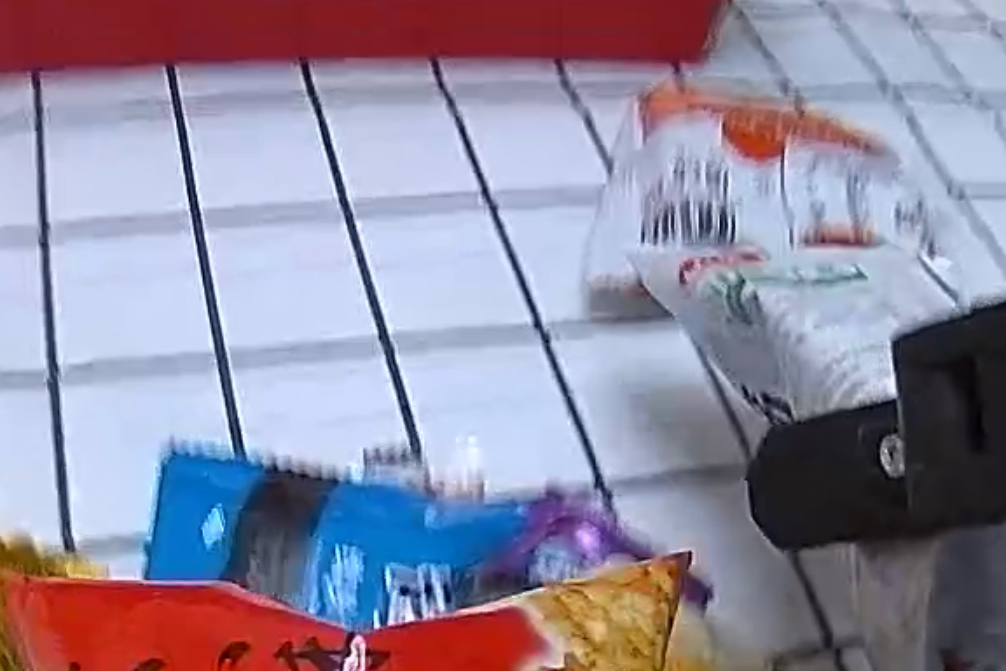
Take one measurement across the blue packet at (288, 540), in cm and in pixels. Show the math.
True size ≈ 6.1 cm
Edges: (153, 520), (491, 572)
Size in pixels = √((491 - 153)² + (572 - 520)²) = 342 px
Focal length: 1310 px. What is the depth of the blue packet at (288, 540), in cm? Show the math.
Distance from the camera = focal length · true size / size in pixels = 1310 · 6.1 / 342 = 23.4 cm
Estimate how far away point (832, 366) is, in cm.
18.9
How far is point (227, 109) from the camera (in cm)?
34.6
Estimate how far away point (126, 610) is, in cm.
15.0
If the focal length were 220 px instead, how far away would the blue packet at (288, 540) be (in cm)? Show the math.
Distance from the camera = focal length · true size / size in pixels = 220 · 6.1 / 342 = 3.9 cm
